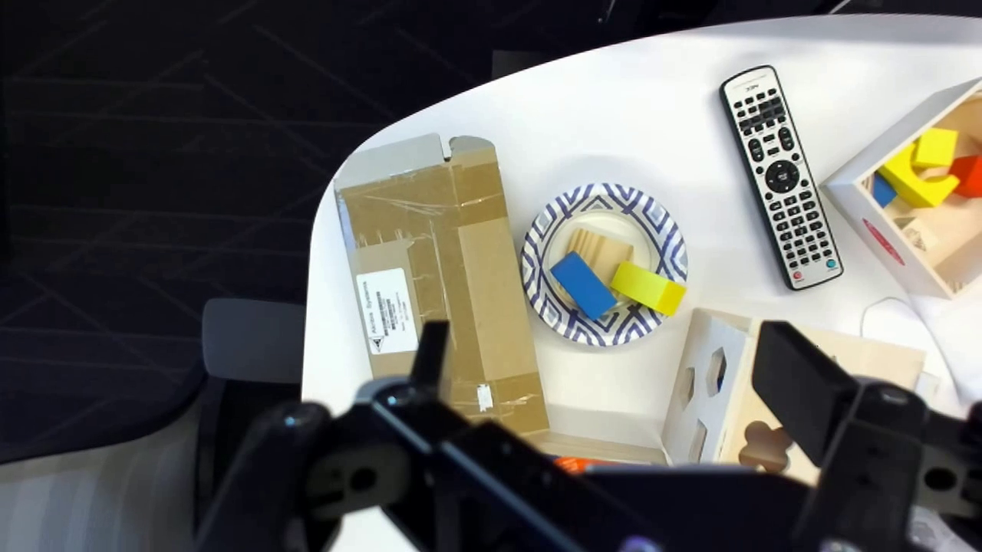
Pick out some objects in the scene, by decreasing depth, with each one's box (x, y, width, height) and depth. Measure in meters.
- black chair: [0, 299, 305, 253], 0.769 m
- yellow wooden block: [567, 228, 66, 58], 0.547 m
- patterned paper plate: [522, 183, 165, 164], 0.534 m
- blue wooden block: [551, 251, 66, 69], 0.522 m
- remote control: [720, 66, 123, 225], 0.520 m
- blue wooden block: [872, 172, 26, 35], 0.515 m
- open wooden box: [823, 79, 159, 219], 0.513 m
- natural wooden block: [895, 217, 43, 36], 0.510 m
- cardboard box: [334, 134, 215, 300], 0.502 m
- yellow wooden block: [878, 144, 81, 64], 0.500 m
- yellow wooden block: [911, 128, 47, 41], 0.494 m
- yellow wooden block: [611, 262, 75, 54], 0.493 m
- wooden shape sorter box: [662, 309, 262, 175], 0.440 m

